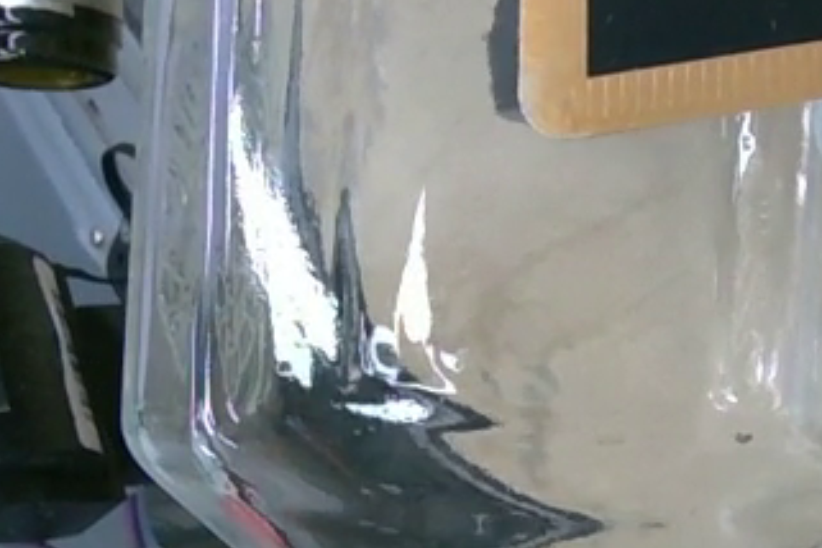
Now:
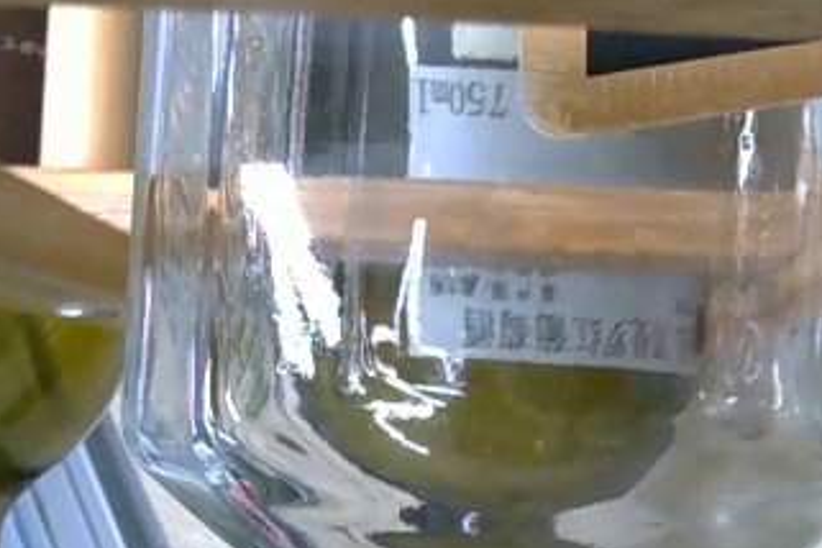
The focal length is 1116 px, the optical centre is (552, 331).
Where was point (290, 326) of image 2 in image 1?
moved
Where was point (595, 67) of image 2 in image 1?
moved
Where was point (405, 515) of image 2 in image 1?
moved
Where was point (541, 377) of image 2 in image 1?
moved
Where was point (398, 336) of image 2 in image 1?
moved
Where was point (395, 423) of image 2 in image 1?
moved
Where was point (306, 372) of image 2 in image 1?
moved
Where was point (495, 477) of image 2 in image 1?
moved
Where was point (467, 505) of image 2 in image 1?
moved
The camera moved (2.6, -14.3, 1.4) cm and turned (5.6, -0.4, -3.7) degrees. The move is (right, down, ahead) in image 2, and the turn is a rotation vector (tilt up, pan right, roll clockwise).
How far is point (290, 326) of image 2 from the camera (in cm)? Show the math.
Match in image 1: it moved, so can't triangulate
Estimated depth ≈ 7.7 cm
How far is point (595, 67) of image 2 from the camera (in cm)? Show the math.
Match in image 1: it moved, so can't triangulate
Estimated depth ≈ 7.3 cm
